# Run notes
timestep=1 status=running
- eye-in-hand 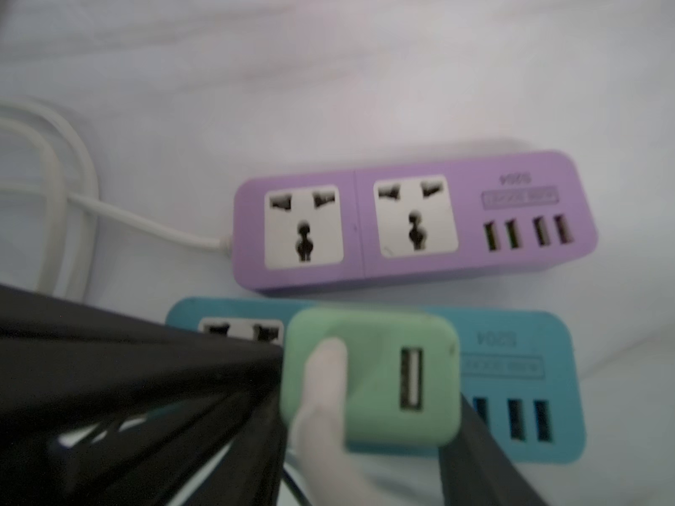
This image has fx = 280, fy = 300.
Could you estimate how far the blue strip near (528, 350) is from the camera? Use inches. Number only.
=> 4.2
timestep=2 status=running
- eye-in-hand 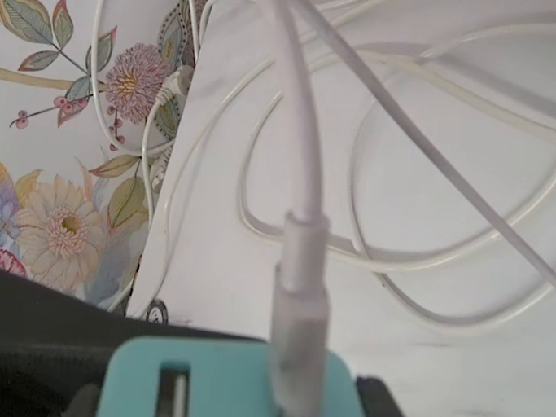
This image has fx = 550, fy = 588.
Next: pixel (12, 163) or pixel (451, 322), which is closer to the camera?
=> pixel (451, 322)
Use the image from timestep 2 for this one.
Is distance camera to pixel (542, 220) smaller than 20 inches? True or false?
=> True.
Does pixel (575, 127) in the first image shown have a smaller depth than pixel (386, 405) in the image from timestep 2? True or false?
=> False.
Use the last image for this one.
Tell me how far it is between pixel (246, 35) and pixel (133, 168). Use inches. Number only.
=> 9.2
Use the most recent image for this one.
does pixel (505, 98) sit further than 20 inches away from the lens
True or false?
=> False.
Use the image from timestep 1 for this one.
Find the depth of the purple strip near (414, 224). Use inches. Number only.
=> 5.0
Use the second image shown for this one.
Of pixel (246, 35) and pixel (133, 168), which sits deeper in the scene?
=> pixel (133, 168)
